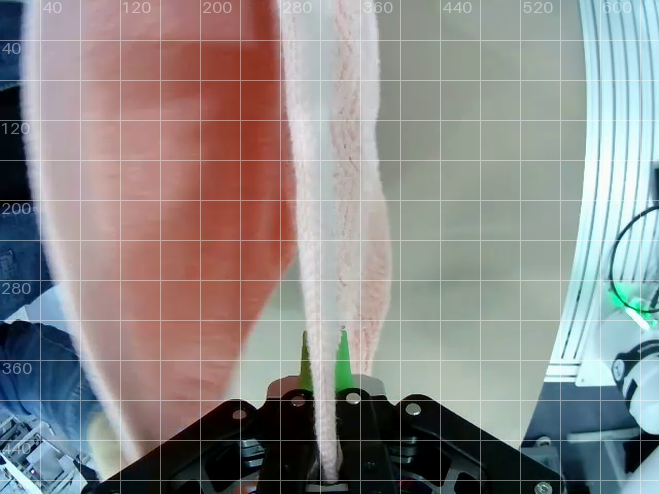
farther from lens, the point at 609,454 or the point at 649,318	point at 609,454
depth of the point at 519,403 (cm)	54.2
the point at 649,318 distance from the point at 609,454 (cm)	168.9
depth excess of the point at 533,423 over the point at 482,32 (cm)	123.7
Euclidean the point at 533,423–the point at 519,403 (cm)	147.2
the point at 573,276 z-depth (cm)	59.0
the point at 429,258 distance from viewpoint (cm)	50.6
